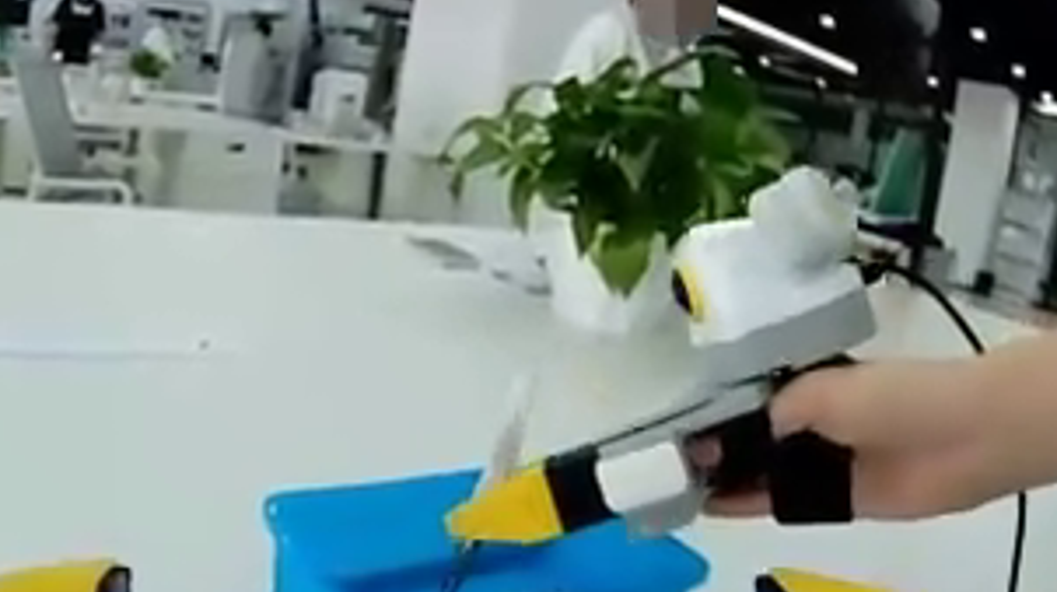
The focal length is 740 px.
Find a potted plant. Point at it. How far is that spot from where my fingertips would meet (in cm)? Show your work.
Where the fingertips would meet: at (469, 564), depth ~ 11.6 cm
Potted plant: at (614, 162), depth ~ 73.8 cm
Ahead = object depth - fingertip depth = 73.8 - 11.6 = 62.2 cm
Right of the fingertips ~ 16.4 cm
Down from the fingertips ~ -11.5 cm
Distance = sqrt(ahead**2 + right**2 + down**2) = sqrt(62.2**2 + 16.4**2 + (-11.5)**2) = 65.3 cm
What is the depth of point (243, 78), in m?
3.317
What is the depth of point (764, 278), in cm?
26.5
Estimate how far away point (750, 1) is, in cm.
478.3
